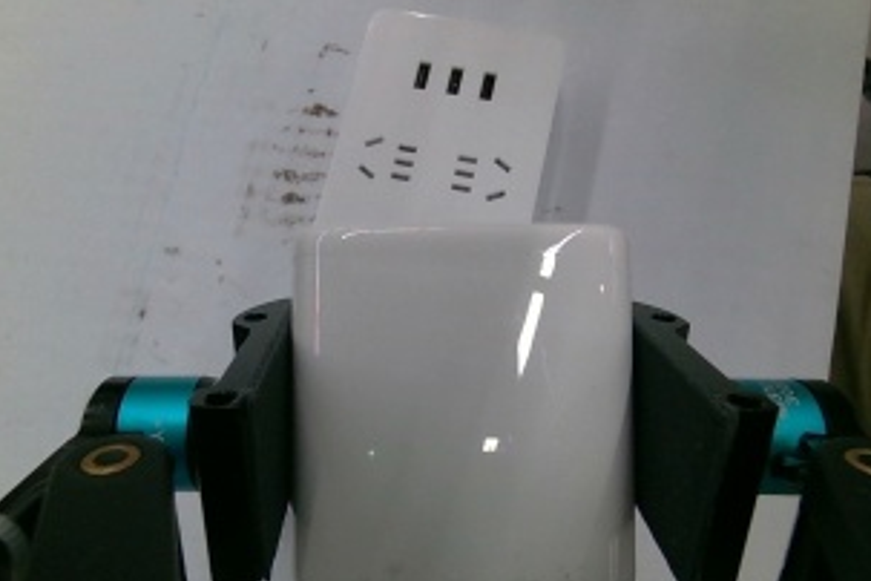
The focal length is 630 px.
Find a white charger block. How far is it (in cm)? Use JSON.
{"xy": [467, 476], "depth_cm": 7.3}
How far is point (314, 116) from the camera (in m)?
0.296
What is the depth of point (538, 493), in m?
0.073
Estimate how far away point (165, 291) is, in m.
0.284
